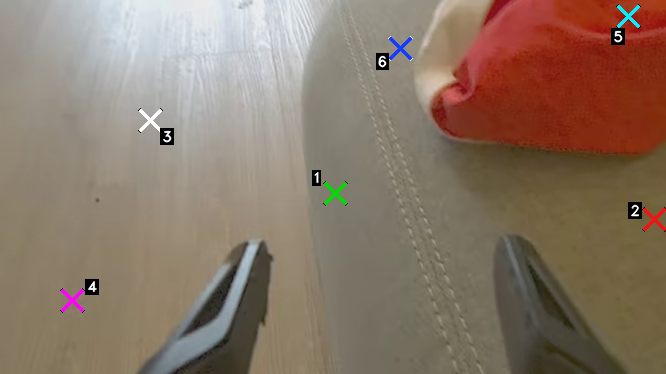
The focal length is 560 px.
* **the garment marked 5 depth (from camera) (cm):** 23
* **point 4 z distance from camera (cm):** 63
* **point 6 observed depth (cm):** 33
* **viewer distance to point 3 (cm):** 85
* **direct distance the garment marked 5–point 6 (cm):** 14
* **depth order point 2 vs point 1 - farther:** point 1
